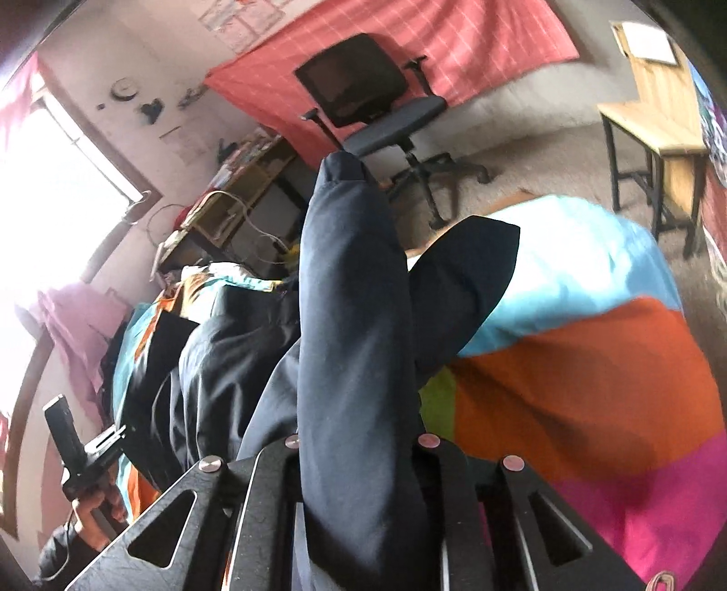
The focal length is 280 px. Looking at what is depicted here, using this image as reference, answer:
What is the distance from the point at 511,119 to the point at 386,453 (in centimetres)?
176.7

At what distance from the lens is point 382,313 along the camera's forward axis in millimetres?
93

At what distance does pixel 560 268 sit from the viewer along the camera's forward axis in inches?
9.55

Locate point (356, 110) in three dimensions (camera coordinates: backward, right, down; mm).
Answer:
(-1120, -19, -1020)

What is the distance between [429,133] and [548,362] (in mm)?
1579

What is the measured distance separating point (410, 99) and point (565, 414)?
148.9 centimetres

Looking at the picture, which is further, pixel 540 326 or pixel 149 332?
pixel 149 332

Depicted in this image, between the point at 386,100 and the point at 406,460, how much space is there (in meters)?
1.52

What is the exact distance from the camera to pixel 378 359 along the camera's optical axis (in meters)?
0.09

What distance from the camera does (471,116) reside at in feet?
3.87

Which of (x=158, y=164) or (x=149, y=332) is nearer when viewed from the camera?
(x=149, y=332)

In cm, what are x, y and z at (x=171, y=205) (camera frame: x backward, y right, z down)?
(-106.0, -92.0, -53.5)

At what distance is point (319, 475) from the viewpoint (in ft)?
0.22

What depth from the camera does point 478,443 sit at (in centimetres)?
21.4

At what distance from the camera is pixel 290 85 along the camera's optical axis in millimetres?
1112

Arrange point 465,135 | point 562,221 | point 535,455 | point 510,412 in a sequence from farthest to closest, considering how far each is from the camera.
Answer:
1. point 465,135
2. point 562,221
3. point 510,412
4. point 535,455

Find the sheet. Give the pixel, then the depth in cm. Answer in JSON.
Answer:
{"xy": [590, 363], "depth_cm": 18.7}

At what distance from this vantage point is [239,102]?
1.17m
